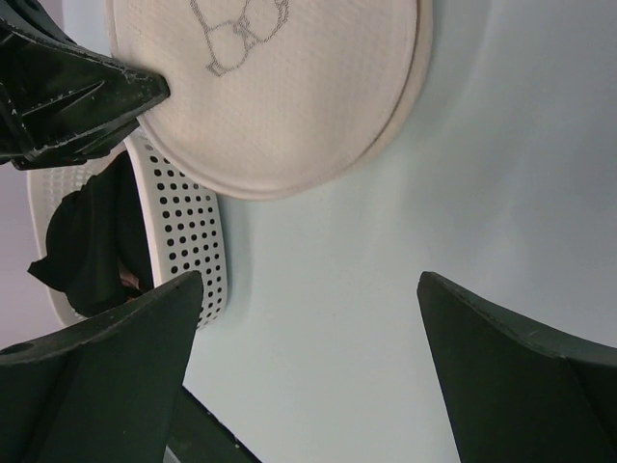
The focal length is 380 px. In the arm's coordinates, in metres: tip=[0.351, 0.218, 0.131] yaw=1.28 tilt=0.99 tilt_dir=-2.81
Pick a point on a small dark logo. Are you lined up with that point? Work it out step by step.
Small dark logo: pixel (241, 30)
Spot straight below the gripper: (428, 239)
Error right in the picture ≈ -0.063 m
Error up in the picture ≈ 0.113 m
Picture right, in the arm's axes = (cos(yaw), sin(yaw)) = (cos(1.28), sin(1.28)) = (0.287, 0.958)
Picture up, in the arm's axes = (-sin(yaw), cos(yaw)) = (-0.958, 0.287)
Move = error right × picture right + error up × picture up = -0.063 × (0.287, 0.958) + 0.113 × (-0.958, 0.287) = (-0.126, -0.028) m
Target = tip + move = (0.351, 0.218) + (-0.126, -0.028) = (0.225, 0.190) m
Length of the move = √((-0.126)² + (-0.028)²) = 0.129 m
Lined up (within 0.02 m)? 0.129 ≥ 0.02, so no
